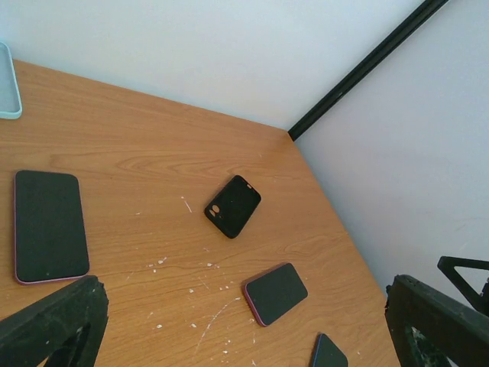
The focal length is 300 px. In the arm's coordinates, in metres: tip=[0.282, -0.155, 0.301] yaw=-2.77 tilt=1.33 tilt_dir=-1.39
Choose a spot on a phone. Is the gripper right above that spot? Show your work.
Phone: pixel (51, 251)
Going straight down, the gripper lands: below the picture
Offset right in the picture ≈ -0.061 m
Offset up in the picture ≈ 0.147 m
Picture right, in the arm's axes = (cos(yaw), sin(yaw)) = (cos(-2.77), sin(-2.77)) = (-0.932, -0.363)
Picture up, in the arm's axes = (-sin(yaw), cos(yaw)) = (0.363, -0.932)
Move = offset right · picture right + offset up · picture up = -0.061 · (-0.932, -0.363) + 0.147 · (0.363, -0.932) = (0.110, -0.115) m
New position = tip + move = (0.282, -0.155) + (0.110, -0.115) = (0.392, -0.270) m
Length of the move = √(0.110² + (-0.115)²) = 0.159 m
Lined up (within 0.02 m)? 0.159 ≥ 0.02, so no
